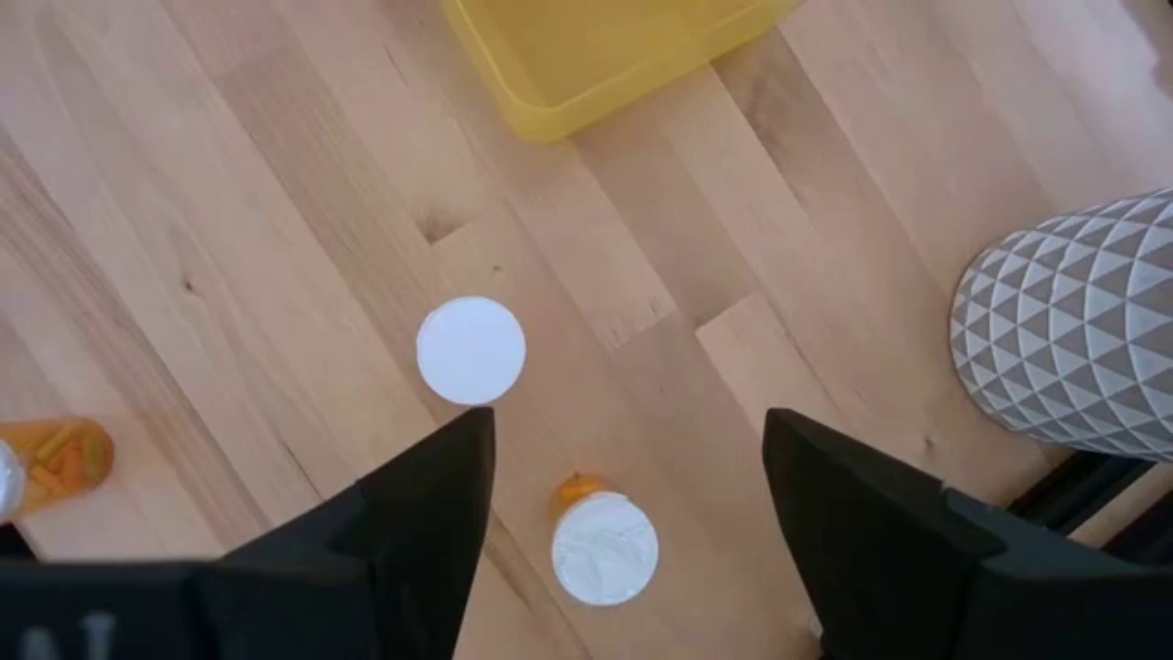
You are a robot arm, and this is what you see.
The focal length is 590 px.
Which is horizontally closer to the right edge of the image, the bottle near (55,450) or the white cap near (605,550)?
The white cap.
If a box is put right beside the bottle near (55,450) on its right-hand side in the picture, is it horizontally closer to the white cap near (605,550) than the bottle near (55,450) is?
Yes.
